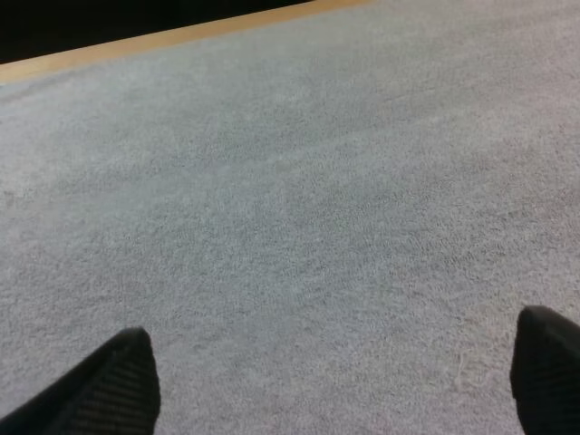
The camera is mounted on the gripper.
### which one closer to camera, point (101,169) or point (188,372)?
Point (188,372).

### which one closer to camera, point (222,260) or point (128,138)?
Point (222,260).

### which one closer to camera, point (219,343) or point (2,233)?
Point (219,343).

### Range to point (285,161), in cm?
46.4 centimeters.

